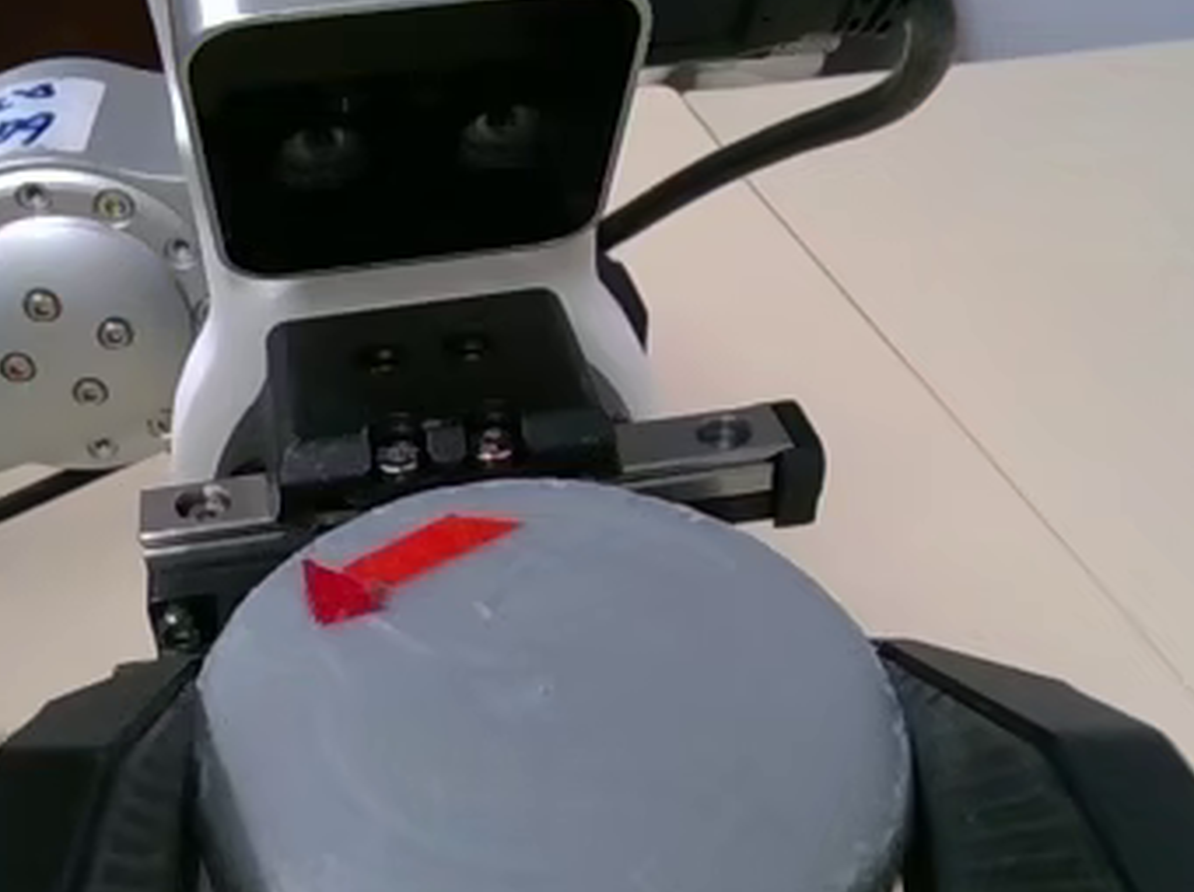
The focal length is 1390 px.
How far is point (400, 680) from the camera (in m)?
0.093
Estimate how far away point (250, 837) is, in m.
0.085
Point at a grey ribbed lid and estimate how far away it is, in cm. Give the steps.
Position in the image: (561, 816)
Edge pixels: (204, 792), (905, 792)
Apparent size = 905 - 204 = 701 px
True size ≈ 4.4 cm
Distance from the camera = focal length × true size / apparent size = 1390 × 4.4 / 701 = 8.7 cm
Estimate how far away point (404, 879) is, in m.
0.081
